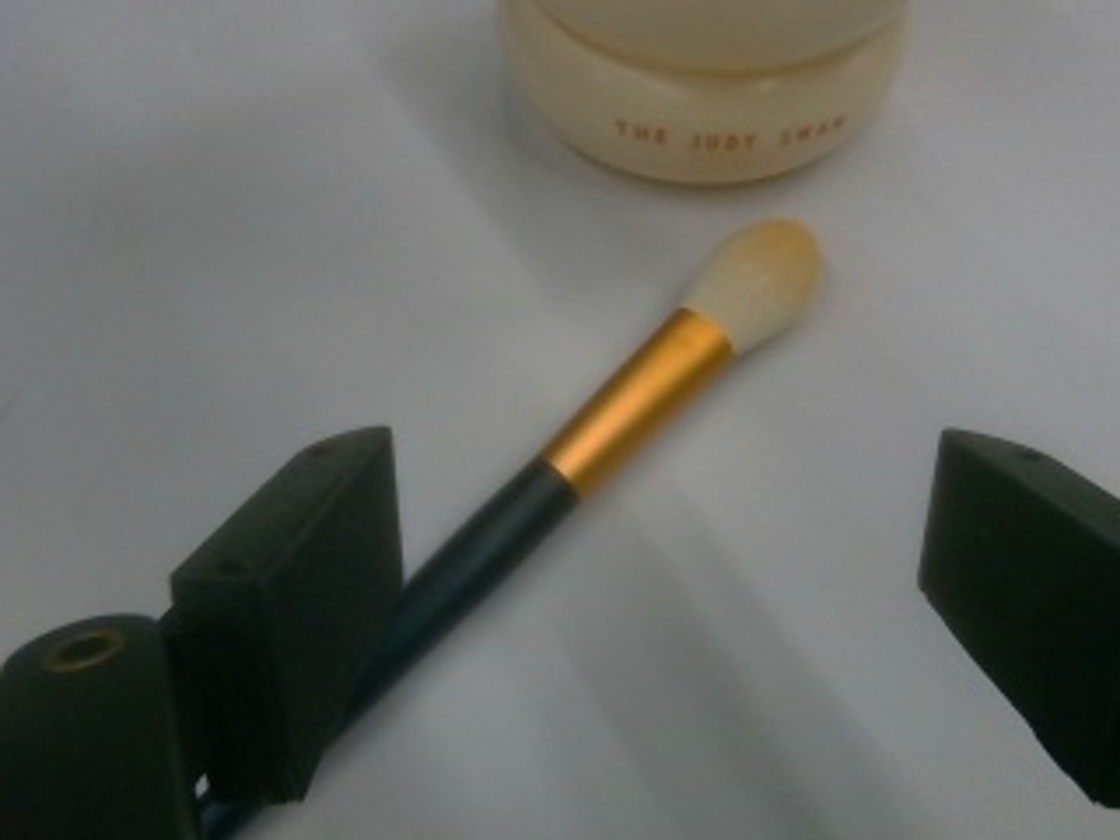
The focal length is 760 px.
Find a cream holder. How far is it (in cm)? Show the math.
Pixel: (687, 127)
Endpoints: (522, 88), (875, 105)
Span in pixels = √((875 - 522)² + (105 - 88)²) = 353 px
Physical span ≈ 8.4 cm
Depth = focal length · physical span / span in pixels = 760 · 8.4 / 353 = 18.1 cm
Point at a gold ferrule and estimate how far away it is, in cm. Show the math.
Pixel: (680, 358)
Endpoints: (614, 377), (661, 424)
Span in pixels = √((661 - 614)² + (424 - 377)²) = 66 px
Physical span ≈ 1.3 cm
Depth = focal length · physical span / span in pixels = 760 · 1.3 / 66 = 15.0 cm
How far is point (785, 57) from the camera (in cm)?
15.6
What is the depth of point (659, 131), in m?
0.168
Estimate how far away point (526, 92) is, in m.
0.186
